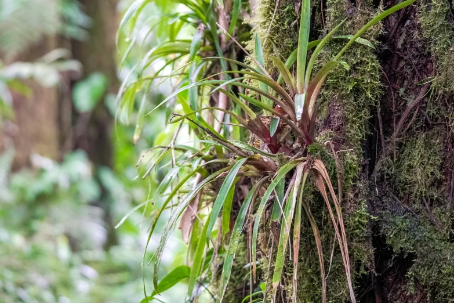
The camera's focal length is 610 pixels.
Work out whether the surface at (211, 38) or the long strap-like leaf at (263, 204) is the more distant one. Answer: the surface at (211, 38)
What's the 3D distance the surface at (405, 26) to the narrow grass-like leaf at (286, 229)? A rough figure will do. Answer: approx. 0.6 m
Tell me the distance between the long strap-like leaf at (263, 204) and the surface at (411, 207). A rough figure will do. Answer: approx. 0.4 m
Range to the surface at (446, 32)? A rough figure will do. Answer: approx. 1.4 m
